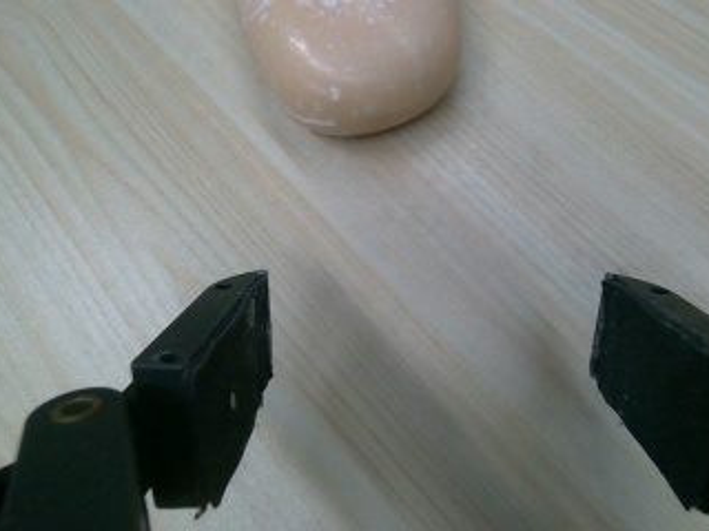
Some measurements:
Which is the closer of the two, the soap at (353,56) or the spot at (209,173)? The soap at (353,56).
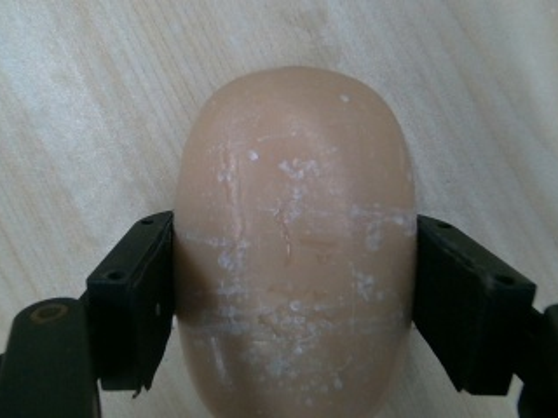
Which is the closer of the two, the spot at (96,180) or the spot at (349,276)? The spot at (349,276).
